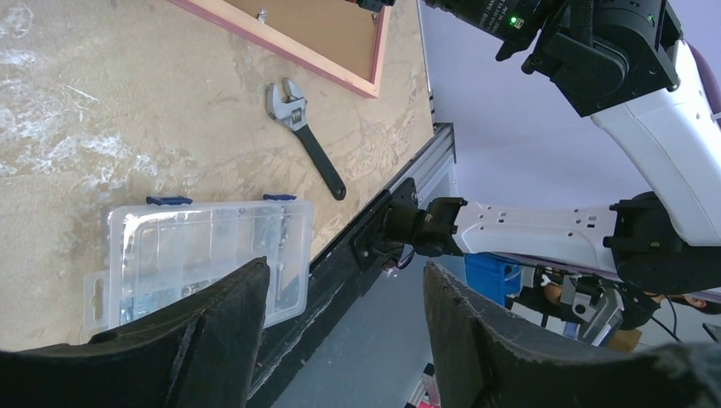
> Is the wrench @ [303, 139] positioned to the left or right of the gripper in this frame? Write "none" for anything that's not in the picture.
left
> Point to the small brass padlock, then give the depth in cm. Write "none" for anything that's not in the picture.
none
